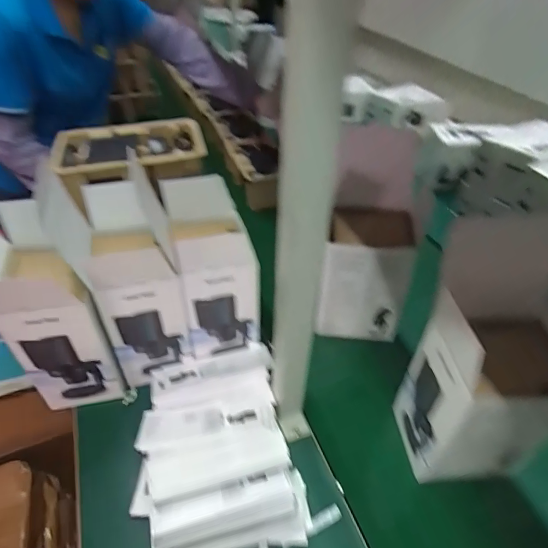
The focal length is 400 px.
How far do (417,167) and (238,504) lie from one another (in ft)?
3.30

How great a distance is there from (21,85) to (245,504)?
3.713 feet

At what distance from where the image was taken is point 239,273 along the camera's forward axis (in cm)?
58.8

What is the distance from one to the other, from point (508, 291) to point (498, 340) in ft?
0.22

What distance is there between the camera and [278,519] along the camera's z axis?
0.52 m

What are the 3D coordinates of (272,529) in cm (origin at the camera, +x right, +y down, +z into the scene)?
(-0.3, 33.4, 52.2)

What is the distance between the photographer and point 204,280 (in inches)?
22.91

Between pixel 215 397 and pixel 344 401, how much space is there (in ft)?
0.82

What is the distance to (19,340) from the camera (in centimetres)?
53.6

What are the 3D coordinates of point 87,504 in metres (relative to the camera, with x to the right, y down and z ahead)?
(-0.286, 0.353, 0.611)

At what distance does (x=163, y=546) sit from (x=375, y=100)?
4.511ft

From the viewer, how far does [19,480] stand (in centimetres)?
87.2

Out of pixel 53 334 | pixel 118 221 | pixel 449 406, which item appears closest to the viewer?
pixel 449 406

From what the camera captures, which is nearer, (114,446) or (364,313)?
(114,446)

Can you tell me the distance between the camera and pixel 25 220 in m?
0.59

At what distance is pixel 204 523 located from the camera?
499 millimetres

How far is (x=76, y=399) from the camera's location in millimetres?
655

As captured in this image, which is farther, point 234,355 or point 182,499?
point 234,355

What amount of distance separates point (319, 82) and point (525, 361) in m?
0.43

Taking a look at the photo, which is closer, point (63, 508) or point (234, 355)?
point (234, 355)

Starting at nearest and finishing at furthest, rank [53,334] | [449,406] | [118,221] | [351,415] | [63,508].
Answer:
[449,406] → [53,334] → [118,221] → [351,415] → [63,508]

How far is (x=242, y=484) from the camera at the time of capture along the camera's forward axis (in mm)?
524

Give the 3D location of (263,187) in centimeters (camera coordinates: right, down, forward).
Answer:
(-2.8, -22.9, 105.5)
